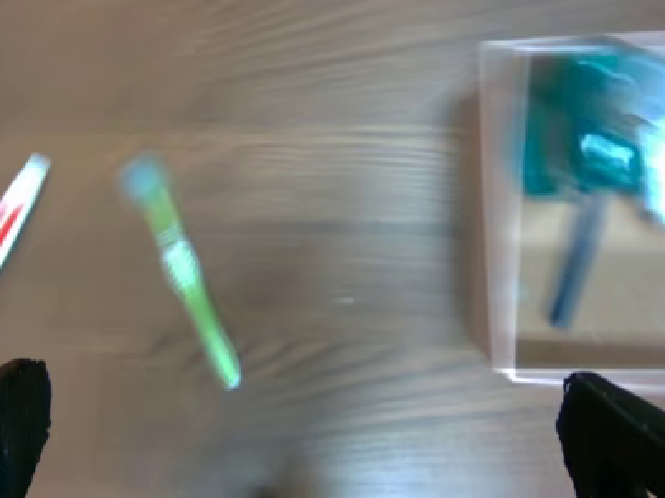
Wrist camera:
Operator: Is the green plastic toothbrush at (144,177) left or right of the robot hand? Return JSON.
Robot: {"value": "left"}
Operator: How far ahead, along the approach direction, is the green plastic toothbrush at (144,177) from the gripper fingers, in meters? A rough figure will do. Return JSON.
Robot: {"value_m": 0.32}
